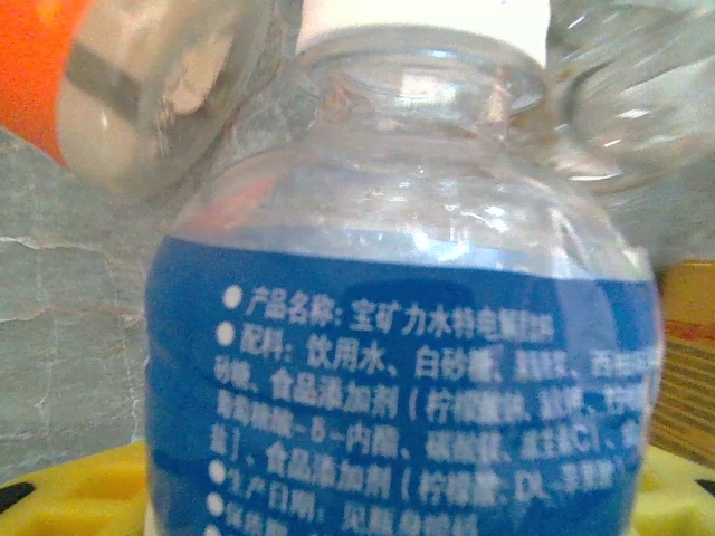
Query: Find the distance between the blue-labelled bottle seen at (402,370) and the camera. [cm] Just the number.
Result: 5.5
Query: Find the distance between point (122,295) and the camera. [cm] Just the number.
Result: 12.1
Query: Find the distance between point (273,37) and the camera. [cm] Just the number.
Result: 12.5
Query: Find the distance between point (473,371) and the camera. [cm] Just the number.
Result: 5.6
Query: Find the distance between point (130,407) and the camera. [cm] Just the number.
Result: 12.3
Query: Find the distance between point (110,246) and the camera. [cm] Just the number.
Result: 12.0
